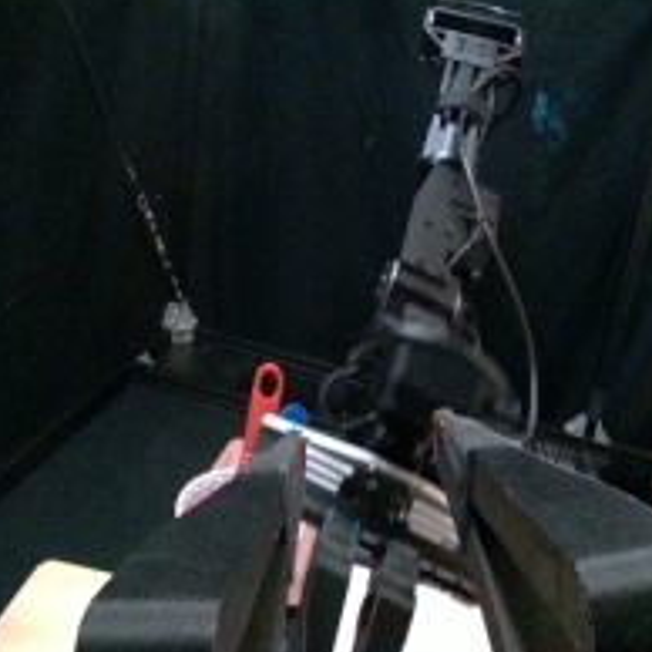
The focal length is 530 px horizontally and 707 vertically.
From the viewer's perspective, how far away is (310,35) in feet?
2.60

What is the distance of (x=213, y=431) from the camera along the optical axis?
0.66m

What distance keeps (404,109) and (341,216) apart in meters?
0.15

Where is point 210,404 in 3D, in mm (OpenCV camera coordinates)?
(-154, 80, 711)

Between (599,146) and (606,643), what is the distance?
2.610 feet

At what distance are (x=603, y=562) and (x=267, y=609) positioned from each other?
0.224 feet

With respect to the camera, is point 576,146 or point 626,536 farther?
point 576,146

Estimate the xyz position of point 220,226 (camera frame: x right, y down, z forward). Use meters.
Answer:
(-0.168, -0.118, 0.863)

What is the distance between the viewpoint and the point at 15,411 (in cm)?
54.4

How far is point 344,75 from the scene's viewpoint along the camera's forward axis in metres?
0.79

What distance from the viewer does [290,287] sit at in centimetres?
86.7

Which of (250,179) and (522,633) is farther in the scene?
(250,179)

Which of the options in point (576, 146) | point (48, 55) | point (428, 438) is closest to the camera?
point (428, 438)

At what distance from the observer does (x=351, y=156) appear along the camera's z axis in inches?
32.00

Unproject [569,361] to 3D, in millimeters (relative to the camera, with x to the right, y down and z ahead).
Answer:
(384, 41, 799)

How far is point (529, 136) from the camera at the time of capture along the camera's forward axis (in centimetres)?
75.5

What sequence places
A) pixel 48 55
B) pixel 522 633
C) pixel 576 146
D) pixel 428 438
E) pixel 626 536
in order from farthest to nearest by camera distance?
pixel 576 146, pixel 48 55, pixel 428 438, pixel 522 633, pixel 626 536

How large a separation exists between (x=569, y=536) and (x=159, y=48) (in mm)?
757

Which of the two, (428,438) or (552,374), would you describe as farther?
(552,374)

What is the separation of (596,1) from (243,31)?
504 millimetres

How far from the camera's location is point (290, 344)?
88.4 centimetres

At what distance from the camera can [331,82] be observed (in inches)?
31.45

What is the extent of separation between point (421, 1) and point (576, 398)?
508 millimetres
